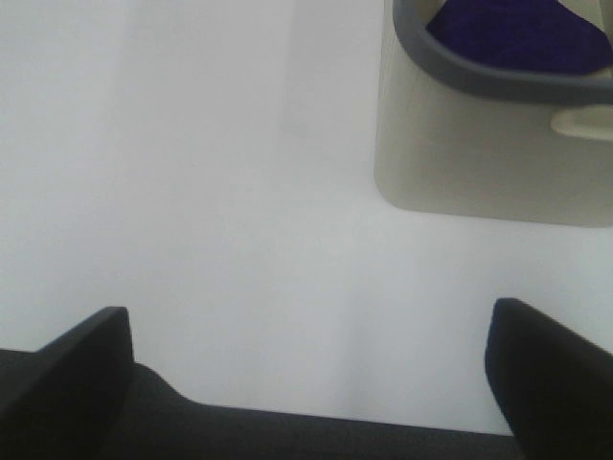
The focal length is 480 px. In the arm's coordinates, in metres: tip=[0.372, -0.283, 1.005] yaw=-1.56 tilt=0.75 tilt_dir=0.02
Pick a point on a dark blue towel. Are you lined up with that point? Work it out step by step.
Dark blue towel: at (522, 33)
Where the gripper would land if it went straight down: (302, 385)
Error right in the image ~ 0.211 m
Error up in the image ~ 0.317 m
Image right, in the arm's axes = (cos(yaw), sin(yaw)) = (cos(-1.56), sin(-1.56)) = (0.011, -1.000)
Image up, in the arm's axes = (-sin(yaw), cos(yaw)) = (1.000, 0.011)
Move = error right * image right + error up * image up = 0.211 * (0.011, -1.000) + 0.317 * (1.000, 0.011) = (0.319, -0.208) m
Goal = tip + move = (0.372, -0.283) + (0.319, -0.208) = (0.691, -0.491) m
Length of the move = sqrt(0.319**2 + (-0.208)**2) = 0.381 m
Lined up (within 0.02 m)? 0.381 >= 0.02, so no
